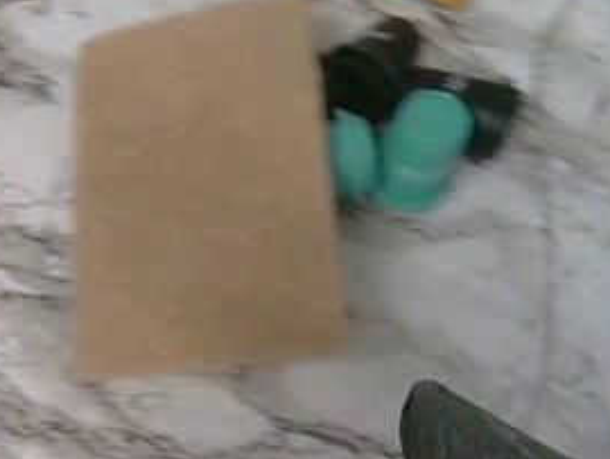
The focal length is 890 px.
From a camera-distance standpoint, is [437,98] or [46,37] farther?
[46,37]

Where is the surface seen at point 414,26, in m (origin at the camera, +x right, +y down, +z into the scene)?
(0.044, -0.083, 0.386)

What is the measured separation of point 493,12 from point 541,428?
0.192 metres

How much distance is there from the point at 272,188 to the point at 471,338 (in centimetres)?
9.7

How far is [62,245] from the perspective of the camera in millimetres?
338

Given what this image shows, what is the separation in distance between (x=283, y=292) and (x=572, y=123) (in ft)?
0.551

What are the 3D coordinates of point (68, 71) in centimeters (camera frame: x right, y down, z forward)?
(-10.1, -6.8, 37.5)

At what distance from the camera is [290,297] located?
0.307 meters

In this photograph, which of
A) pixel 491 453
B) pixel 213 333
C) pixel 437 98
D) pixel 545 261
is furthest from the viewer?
pixel 545 261

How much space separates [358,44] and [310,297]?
11.4 cm

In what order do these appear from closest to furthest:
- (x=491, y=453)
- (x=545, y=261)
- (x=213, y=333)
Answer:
(x=491, y=453), (x=213, y=333), (x=545, y=261)

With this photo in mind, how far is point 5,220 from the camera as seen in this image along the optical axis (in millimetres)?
339

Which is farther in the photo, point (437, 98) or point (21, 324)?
point (437, 98)

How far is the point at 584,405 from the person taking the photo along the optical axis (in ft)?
1.130

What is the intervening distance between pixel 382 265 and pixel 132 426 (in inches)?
4.61

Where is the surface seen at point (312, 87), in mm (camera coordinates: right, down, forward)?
(2, -52, 336)

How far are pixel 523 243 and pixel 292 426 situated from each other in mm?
123

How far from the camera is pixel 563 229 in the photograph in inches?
14.91

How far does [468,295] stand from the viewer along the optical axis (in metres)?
0.358

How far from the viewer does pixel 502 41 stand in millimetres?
418

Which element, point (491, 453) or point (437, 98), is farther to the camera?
point (437, 98)

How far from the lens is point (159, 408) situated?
316 mm

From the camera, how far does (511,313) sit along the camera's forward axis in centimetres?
35.7
